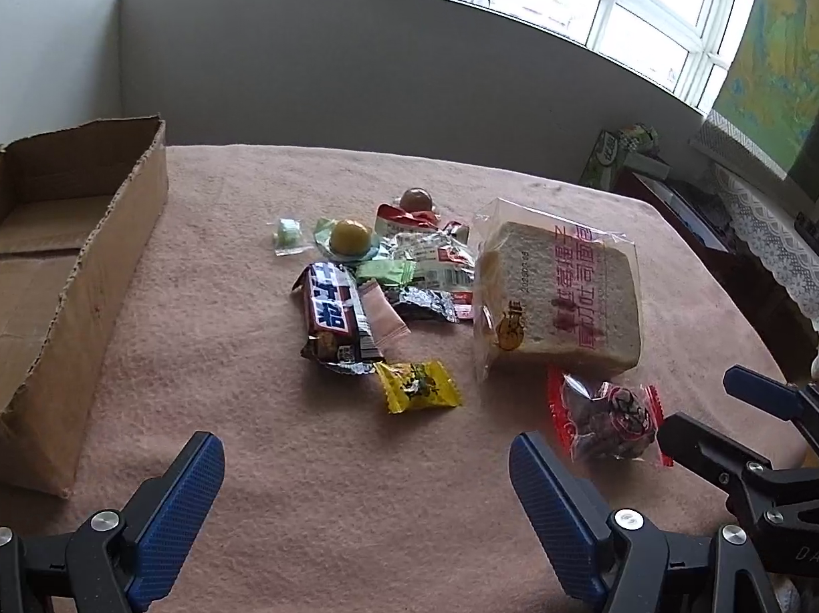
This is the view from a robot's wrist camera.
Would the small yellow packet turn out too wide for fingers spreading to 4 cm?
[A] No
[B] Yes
[A] No
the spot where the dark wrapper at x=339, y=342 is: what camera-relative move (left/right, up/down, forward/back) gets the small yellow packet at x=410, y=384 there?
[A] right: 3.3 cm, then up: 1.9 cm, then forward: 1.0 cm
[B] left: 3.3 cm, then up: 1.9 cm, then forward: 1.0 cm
[B] left: 3.3 cm, then up: 1.9 cm, then forward: 1.0 cm
